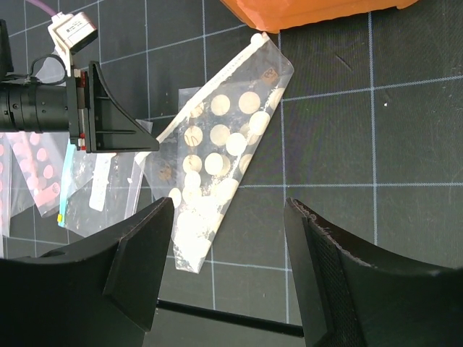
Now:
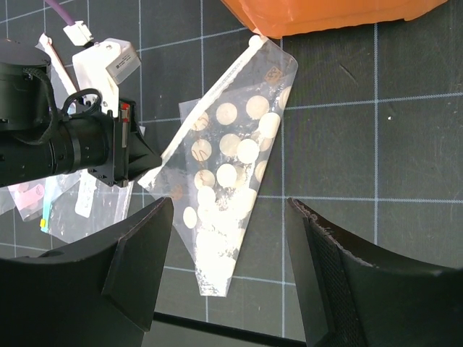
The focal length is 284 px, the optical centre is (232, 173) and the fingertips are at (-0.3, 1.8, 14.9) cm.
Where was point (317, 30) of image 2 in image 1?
[312, 22]
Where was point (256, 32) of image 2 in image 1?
[254, 28]
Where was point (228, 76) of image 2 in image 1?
[228, 70]
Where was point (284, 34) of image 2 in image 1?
[281, 27]
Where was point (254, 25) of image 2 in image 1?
[251, 21]
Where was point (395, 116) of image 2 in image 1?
[391, 102]
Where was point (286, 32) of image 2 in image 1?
[282, 26]
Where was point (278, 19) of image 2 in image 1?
[273, 12]
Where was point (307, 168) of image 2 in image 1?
[307, 157]
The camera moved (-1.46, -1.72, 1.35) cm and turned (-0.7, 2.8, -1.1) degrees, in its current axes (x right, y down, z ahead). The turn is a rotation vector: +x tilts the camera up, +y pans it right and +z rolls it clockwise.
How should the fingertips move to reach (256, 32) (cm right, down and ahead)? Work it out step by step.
Match in image 1: (254, 28)
Lens distortion: small
With the camera's turn undone = (254, 28) rotated by (0.7, -2.8, 1.1) degrees = (243, 24)
Shift in x = 243 - 256 = -13 px
Pixels from centre = 243 - 232 = 11 px
Depth = (focal length * move right - pixels from centre * move ahead) / shift = (284 * (-1.46) - 11 * 1.35) / (-13) = (-414.64 - 14.85) / (-13) = -429.49 / (-13) = 33.0 cm
Right of the camera = (x - centre x) * depth / focal length = (256 - 232) * 33.0 / 284 = 2.8 cm
Down from the camera = (y - centre y) * depth / focal length = (32 - 173) * 33.0 / 284 = -16.4 cm
Offset = (right, down, depth) - fingertips = (2.8, -16.4, 33.0) - (-0.3, 1.8, 14.9) = (3.1, -18.2, 18.1) cm
Between the fingers? no
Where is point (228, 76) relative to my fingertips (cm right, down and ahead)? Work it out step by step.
Match in image 1: (228, 70)
Lens distortion: small, but the point shifts too little to triangulate reliably
Depth by eye ≈ 36.3 cm
Right of the camera = (x - centre x) * depth / focal length = (228 - 232) * 36.3 / 284 = -0.5 cm
Down from the camera = (y - centre y) * depth / focal length = (76 - 173) * 36.3 / 284 = -12.4 cm
Offset = (right, down, depth) - fingertips = (-0.5, -12.4, 36.3) - (-0.3, 1.8, 14.9) = (-0.2, -14.2, 21.4) cm
Between the fingers? no
